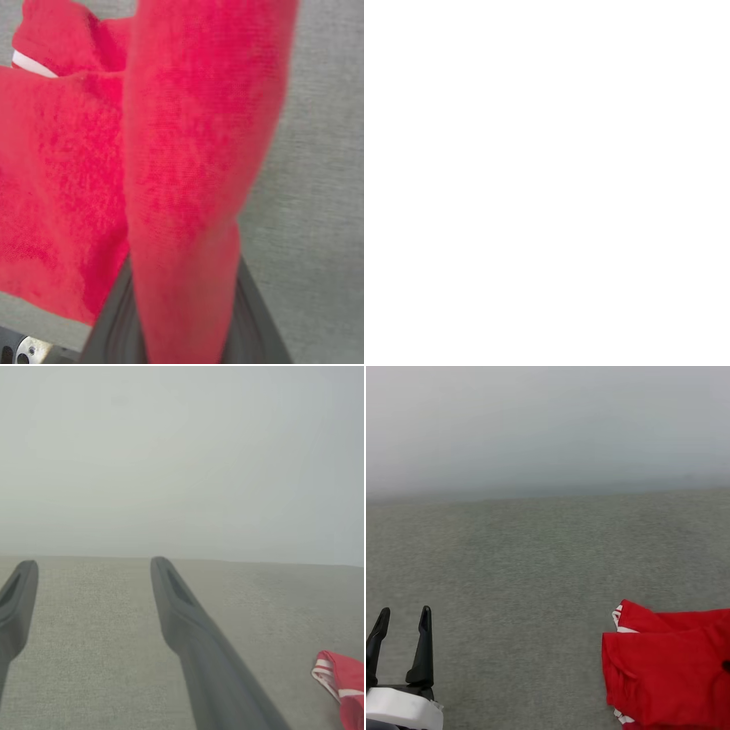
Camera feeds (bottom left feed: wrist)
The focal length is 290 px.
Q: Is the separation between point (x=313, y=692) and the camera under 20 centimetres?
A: no
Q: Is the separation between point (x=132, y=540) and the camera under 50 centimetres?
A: no
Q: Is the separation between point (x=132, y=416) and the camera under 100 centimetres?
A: yes
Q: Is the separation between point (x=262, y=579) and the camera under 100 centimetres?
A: yes
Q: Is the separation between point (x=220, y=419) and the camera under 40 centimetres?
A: no
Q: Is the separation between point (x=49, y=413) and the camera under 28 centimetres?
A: no
